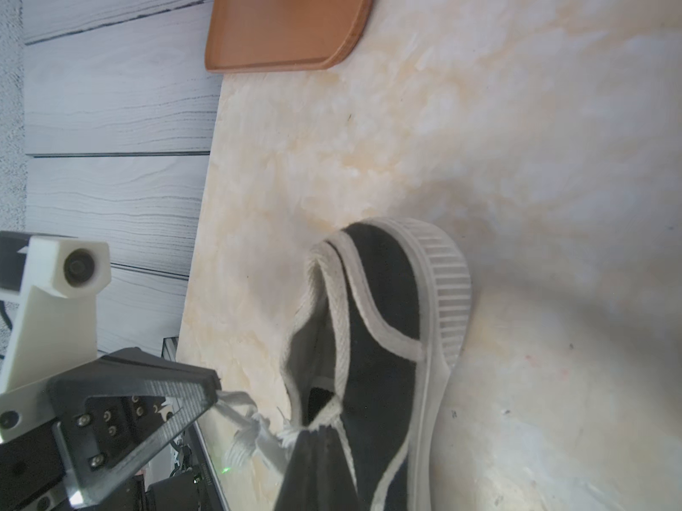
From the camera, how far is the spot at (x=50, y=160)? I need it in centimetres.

39.5 cm

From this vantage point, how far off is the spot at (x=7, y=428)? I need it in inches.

4.3 in

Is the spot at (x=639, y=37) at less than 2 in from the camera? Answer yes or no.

No

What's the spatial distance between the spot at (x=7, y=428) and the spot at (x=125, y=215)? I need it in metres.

0.441 m

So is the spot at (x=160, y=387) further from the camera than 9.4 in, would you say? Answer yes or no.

No

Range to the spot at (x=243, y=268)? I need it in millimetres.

331 mm

